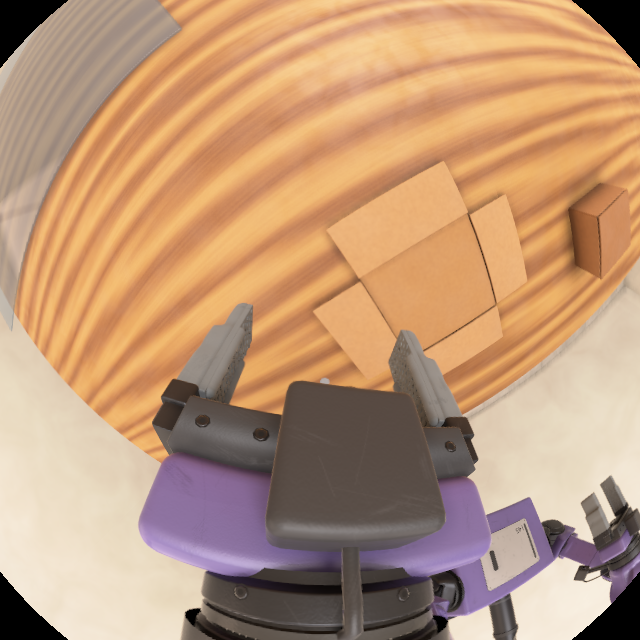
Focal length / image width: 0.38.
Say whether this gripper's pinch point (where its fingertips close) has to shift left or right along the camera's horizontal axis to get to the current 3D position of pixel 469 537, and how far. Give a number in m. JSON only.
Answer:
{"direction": "right", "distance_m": 0.036}

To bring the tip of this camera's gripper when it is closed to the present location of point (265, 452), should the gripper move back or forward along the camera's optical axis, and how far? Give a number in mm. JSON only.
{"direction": "back", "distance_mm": 100}

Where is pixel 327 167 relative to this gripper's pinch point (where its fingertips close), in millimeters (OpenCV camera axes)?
(4, -150, 37)

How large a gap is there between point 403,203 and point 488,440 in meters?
1.86

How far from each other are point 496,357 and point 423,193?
274mm

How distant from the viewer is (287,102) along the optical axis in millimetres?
161

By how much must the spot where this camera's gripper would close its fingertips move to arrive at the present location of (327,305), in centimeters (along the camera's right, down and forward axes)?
(0.5, -2.5, 10.0)

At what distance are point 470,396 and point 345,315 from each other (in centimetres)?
27.9

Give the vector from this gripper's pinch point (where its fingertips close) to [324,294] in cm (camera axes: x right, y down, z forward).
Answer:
(0.1, -3.7, 10.0)

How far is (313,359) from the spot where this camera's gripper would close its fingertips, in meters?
0.15

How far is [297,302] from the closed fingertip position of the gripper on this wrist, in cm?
11.2

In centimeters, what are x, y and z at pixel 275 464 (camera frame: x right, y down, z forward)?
(-0.8, 2.5, 3.7)

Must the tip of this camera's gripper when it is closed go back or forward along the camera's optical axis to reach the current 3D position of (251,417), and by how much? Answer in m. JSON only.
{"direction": "back", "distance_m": 0.091}

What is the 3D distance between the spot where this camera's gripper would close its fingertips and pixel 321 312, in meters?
0.10

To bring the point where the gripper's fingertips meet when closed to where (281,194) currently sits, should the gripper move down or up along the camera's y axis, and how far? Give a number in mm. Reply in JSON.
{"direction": "up", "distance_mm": 127}

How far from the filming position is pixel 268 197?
0.21 m

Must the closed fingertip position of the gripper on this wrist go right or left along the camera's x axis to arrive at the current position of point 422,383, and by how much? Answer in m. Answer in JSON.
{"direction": "right", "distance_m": 0.047}

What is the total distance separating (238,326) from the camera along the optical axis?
0.12 m

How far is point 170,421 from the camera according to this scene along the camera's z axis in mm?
68

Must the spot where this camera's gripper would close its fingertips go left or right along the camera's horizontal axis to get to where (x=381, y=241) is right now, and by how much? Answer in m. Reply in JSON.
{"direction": "right", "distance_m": 0.056}
